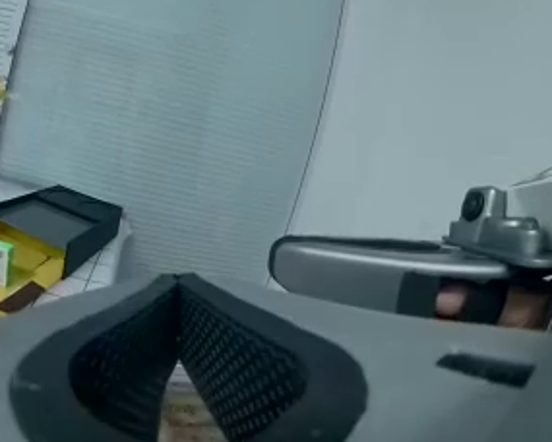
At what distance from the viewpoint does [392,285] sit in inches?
4.67

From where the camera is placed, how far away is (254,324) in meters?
0.081

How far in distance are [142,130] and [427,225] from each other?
0.940 m

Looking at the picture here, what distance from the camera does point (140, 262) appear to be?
0.979 m

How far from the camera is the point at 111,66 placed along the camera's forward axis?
703mm

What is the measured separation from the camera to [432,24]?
876 millimetres

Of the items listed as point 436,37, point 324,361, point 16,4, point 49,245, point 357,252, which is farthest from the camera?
point 436,37

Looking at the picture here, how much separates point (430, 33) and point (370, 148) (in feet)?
1.464

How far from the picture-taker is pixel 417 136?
94.0cm

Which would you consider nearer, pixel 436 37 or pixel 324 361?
pixel 324 361

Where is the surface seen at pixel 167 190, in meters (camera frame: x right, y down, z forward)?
(-0.352, -0.090, 0.925)

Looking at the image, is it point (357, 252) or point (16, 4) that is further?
point (16, 4)

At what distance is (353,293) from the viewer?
0.412 feet

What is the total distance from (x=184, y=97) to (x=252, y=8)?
1.294 ft

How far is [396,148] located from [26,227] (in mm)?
1061

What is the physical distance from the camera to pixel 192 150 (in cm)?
91.1

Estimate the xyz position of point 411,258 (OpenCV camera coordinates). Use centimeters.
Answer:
(5.2, 1.6, 11.9)

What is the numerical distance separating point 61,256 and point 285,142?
0.809 metres

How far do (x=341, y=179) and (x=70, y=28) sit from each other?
1.062 m

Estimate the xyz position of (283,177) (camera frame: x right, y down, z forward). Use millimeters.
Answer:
(31, -155, 1085)

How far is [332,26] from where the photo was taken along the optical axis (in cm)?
96.5

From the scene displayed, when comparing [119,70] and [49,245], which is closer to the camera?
[49,245]

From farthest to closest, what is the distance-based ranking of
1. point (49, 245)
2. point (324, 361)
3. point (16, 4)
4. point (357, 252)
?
point (16, 4), point (49, 245), point (357, 252), point (324, 361)
